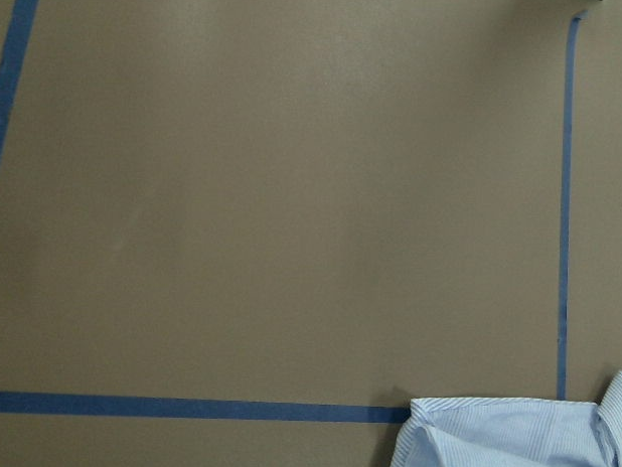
The camera sees the point at <94, 35> at a depth of 25.2 centimeters.
The distance of the point at <621, 447> from the point at <94, 35> is about 47.3 centimeters.
The point at <334, 208> appears at a camera distance of 29.8 centimeters.
The point at <218, 338> lies at roughly 26.0 centimeters from the camera.
The segment joining the point at <334, 208> and the point at <525, 383> has a length of 19.7 centimeters.
The point at <94, 333> is at a depth of 23.6 centimeters.
From the viewpoint of this photo, the point at <621, 447> is 36.9 centimeters away.
The distance from the camera to the point at <525, 383> is 34.3 centimeters.
